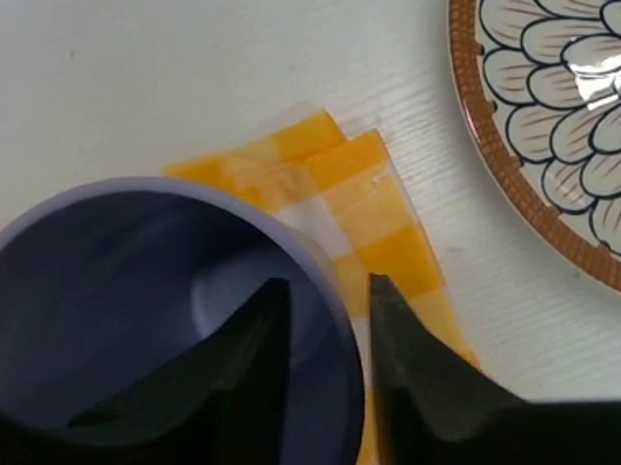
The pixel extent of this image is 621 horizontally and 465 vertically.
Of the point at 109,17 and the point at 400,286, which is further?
the point at 109,17

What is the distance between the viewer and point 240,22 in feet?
0.861

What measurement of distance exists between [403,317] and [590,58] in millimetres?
167

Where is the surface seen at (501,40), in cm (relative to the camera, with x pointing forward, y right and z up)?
(22.5, 6.8, 6.9)

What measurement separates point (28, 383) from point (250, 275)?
0.277ft

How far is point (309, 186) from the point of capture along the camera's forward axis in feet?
0.795

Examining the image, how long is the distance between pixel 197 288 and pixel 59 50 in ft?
0.420

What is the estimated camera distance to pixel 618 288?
0.669 ft

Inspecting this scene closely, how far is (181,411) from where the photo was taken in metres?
0.077

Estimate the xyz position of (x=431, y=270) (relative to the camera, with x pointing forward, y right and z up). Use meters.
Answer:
(0.236, 0.044, -0.014)

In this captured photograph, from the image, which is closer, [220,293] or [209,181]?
[220,293]

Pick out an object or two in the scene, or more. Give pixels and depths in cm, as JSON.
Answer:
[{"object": "cup", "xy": [143, 301], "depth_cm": 19.4}]

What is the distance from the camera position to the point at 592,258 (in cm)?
20.9

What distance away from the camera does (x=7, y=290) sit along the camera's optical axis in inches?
5.61

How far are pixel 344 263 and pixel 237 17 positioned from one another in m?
0.109

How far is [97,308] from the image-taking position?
174mm

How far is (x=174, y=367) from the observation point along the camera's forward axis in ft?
0.313

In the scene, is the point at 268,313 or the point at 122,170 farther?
the point at 122,170
